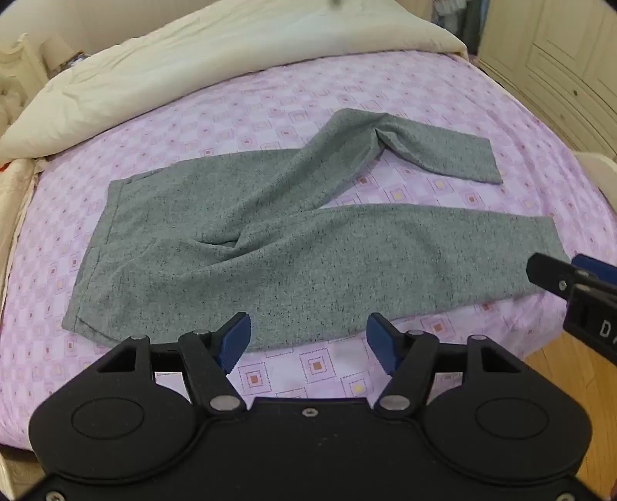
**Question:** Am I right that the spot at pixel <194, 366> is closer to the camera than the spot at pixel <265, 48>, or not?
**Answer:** Yes

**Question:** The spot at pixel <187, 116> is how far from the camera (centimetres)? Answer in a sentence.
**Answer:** The camera sees the spot at pixel <187, 116> at a depth of 59.3 cm.

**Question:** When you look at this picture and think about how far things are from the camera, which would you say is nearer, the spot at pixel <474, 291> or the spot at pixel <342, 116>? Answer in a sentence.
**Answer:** Of the spot at pixel <474, 291> and the spot at pixel <342, 116>, the one in front from the camera's view is the spot at pixel <474, 291>.

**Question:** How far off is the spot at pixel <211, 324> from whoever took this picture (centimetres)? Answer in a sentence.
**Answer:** The depth of the spot at pixel <211, 324> is 34.6 cm.

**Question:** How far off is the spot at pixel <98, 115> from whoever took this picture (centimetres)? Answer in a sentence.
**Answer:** The spot at pixel <98, 115> lies at roughly 58.7 cm from the camera.

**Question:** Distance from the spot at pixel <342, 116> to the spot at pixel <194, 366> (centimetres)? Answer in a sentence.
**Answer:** The real-world distance between the spot at pixel <194, 366> and the spot at pixel <342, 116> is approximately 47.1 cm.

